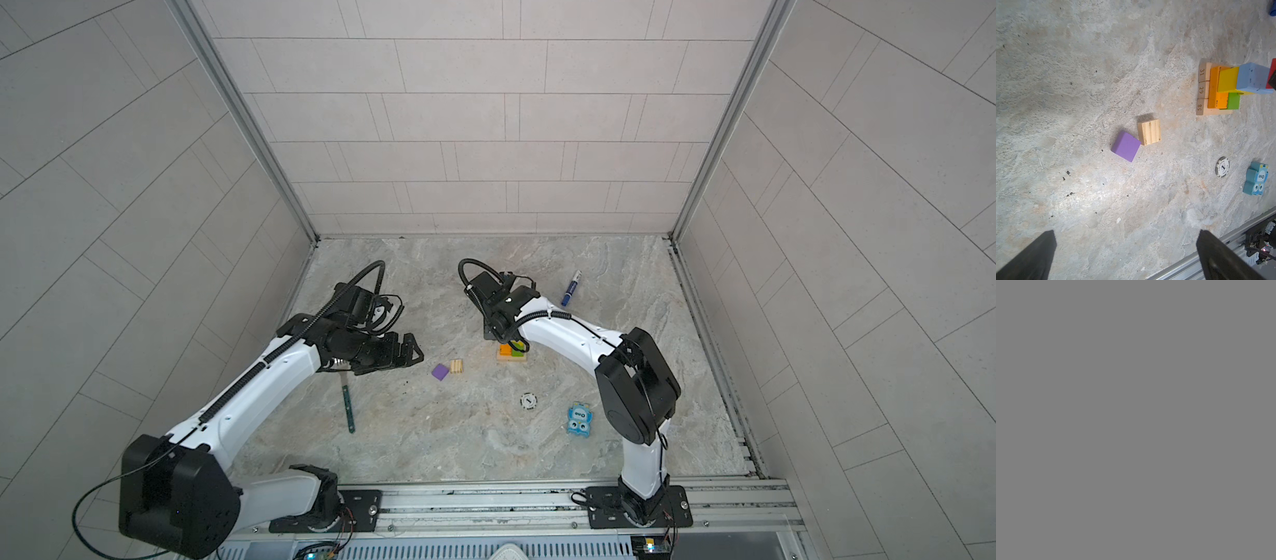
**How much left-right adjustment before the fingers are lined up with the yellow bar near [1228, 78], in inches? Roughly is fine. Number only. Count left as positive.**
-6

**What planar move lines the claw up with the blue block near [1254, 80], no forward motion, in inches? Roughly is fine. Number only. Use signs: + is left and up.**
[-7, +3]

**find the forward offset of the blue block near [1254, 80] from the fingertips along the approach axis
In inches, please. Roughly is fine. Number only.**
6

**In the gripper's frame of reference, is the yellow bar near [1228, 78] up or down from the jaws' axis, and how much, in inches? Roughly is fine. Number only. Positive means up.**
+3

